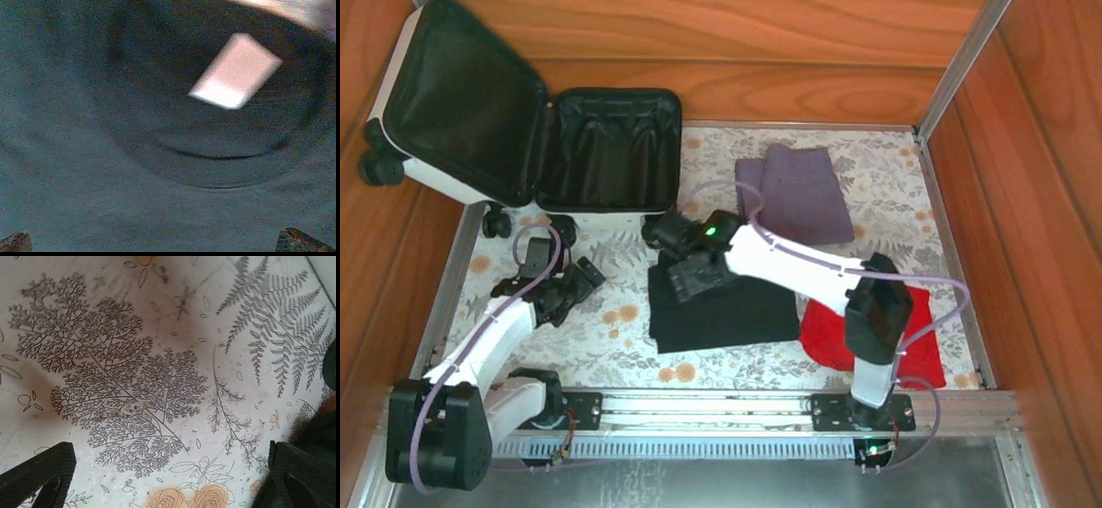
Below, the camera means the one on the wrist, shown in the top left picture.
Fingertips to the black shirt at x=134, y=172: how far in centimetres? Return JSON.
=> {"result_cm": 11.4}
